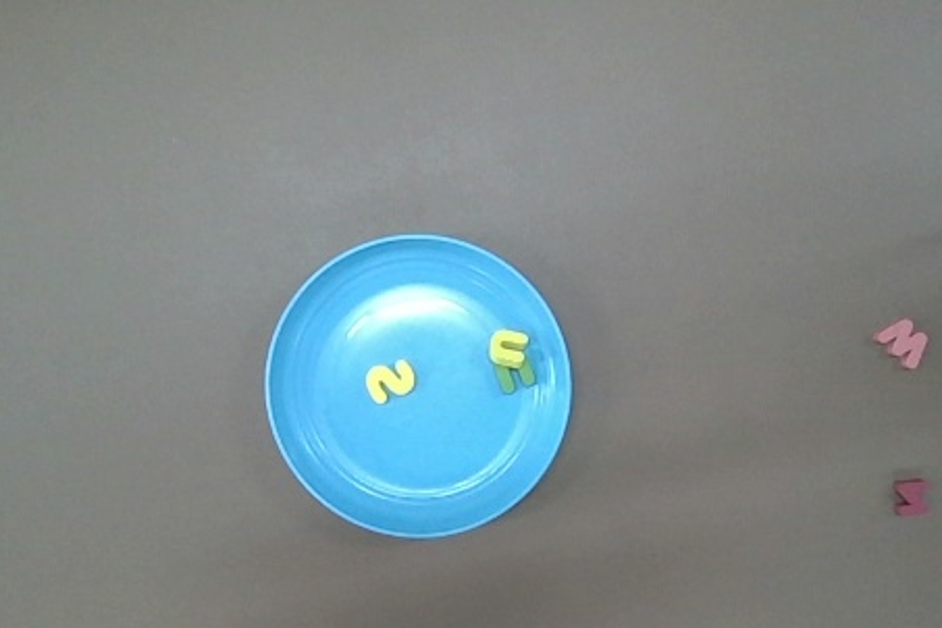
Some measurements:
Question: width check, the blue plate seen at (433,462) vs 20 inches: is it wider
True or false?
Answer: false

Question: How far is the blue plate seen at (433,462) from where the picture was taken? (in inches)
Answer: 21.5 inches

